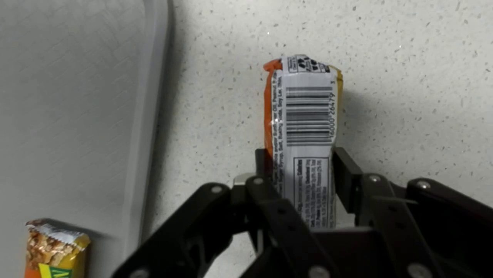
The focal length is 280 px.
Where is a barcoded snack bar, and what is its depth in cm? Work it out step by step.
Location: (303, 87)
Opposite edges: (265, 143), (334, 142)
Apparent size = √((334 - 265)² + (143 - 142)²) = 69 px
Actual size ≈ 3.9 cm
Distance = focal length · actual size / apparent size = 280 · 3.9 / 69 = 15.8 cm
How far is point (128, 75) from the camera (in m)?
0.208
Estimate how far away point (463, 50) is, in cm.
21.2
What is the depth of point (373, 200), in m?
0.102
